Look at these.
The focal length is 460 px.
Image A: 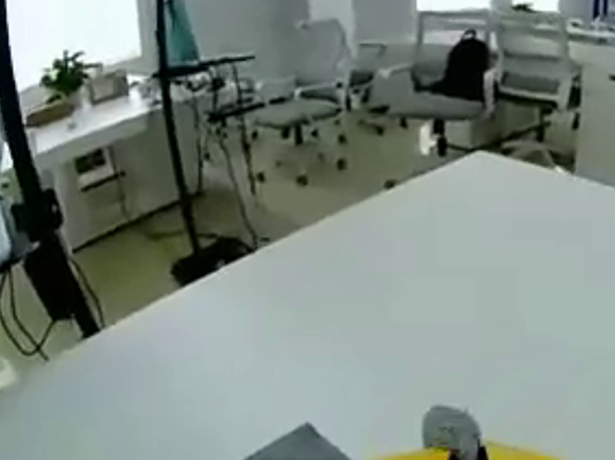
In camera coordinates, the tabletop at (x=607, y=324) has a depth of 0.39m.
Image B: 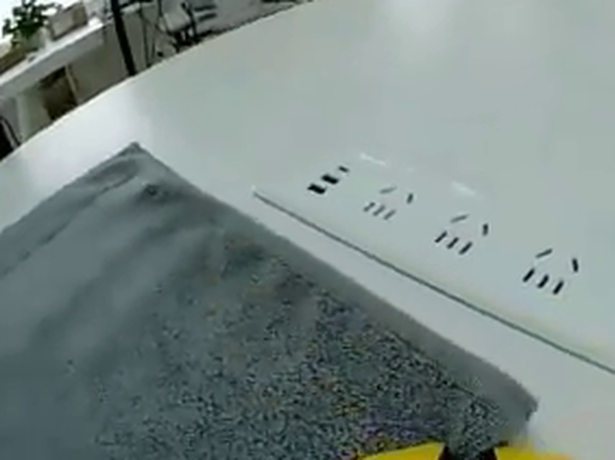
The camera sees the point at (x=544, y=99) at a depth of 0.27m.
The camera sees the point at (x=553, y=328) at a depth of 0.14m.
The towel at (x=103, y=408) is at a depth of 0.16m.
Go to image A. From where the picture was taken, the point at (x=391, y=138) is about 3.34m away.
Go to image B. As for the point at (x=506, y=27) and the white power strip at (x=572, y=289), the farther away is the point at (x=506, y=27).
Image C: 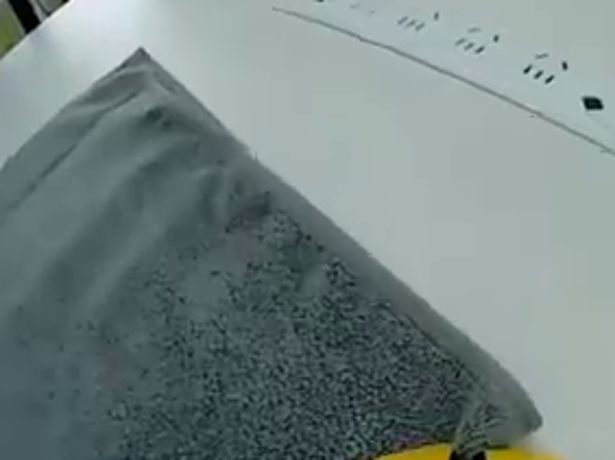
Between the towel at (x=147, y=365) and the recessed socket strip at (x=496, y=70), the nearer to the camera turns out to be the towel.
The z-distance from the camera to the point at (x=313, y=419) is 0.13m.
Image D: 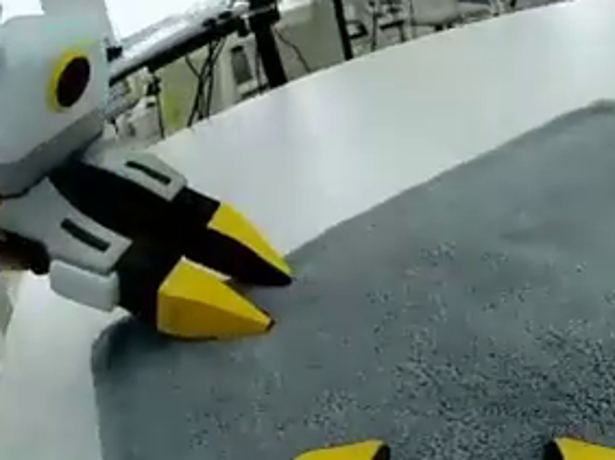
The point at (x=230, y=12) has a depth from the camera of 0.59m.
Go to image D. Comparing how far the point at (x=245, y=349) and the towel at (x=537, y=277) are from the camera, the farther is the point at (x=245, y=349).
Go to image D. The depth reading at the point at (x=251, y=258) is 0.22m.
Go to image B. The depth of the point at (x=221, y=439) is 0.13m.
